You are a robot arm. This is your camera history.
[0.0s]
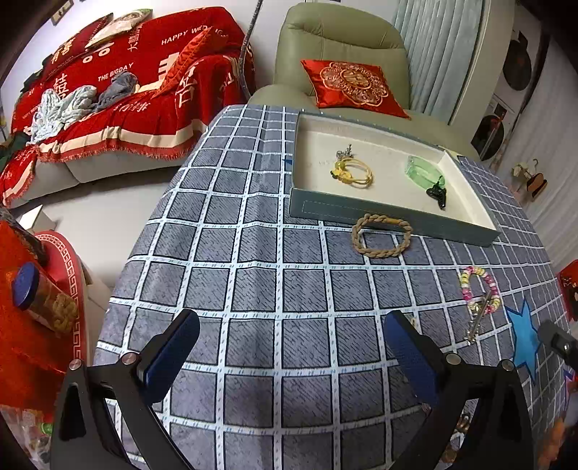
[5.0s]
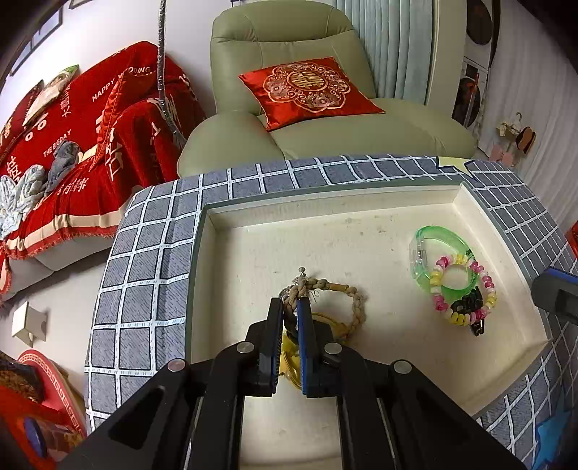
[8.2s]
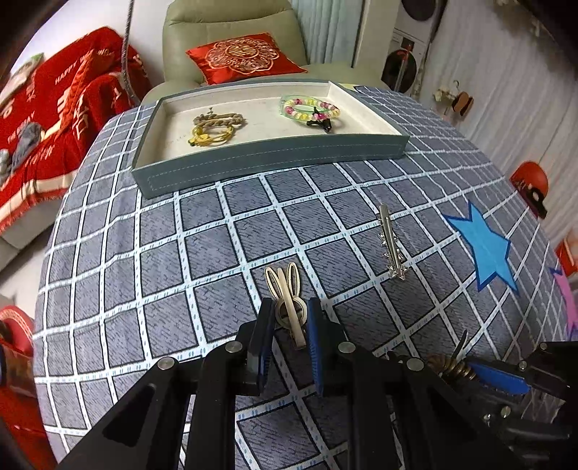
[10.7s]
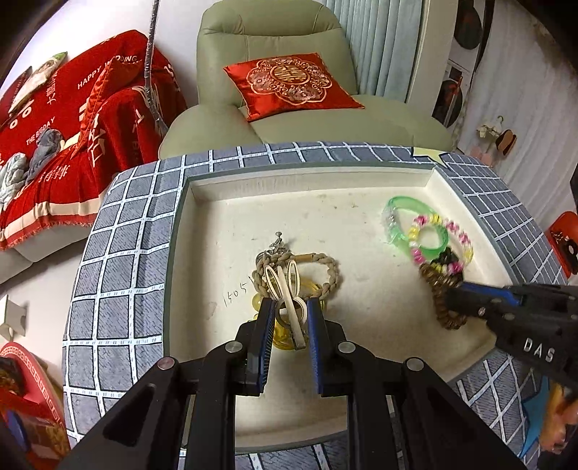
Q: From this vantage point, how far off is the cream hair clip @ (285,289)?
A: It's 13 centimeters away.
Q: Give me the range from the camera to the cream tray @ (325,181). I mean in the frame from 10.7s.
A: Somewhere near 22 centimeters.
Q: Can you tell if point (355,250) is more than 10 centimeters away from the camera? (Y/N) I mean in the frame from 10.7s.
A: Y
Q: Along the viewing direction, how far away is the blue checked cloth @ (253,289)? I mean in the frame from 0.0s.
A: The camera is 17 centimeters from the blue checked cloth @ (253,289).
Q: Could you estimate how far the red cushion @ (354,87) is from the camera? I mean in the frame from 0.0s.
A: Close to 73 centimeters.
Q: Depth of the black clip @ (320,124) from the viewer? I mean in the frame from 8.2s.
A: Depth: 25 centimeters.
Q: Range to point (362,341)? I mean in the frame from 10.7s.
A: I'd estimate 14 centimeters.
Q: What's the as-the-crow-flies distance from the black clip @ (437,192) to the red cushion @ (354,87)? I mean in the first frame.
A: Roughly 75 centimeters in a straight line.
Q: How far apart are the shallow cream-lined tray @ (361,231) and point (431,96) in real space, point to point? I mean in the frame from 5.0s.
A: roughly 114 centimeters
